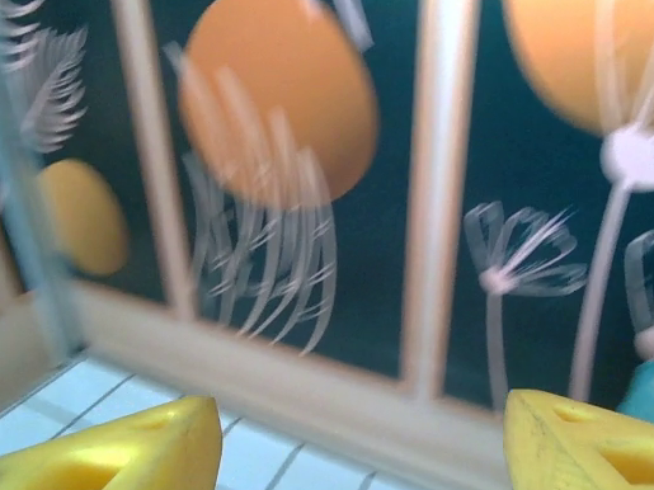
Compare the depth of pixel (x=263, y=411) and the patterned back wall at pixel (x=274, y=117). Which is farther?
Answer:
pixel (x=263, y=411)
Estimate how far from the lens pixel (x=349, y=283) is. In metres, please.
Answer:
0.558 metres
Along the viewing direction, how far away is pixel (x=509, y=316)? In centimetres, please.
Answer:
48.1 centimetres
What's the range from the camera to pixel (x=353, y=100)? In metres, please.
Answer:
0.464 metres
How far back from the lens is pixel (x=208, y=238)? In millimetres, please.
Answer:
632 millimetres
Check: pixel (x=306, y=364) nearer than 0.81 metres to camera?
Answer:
yes
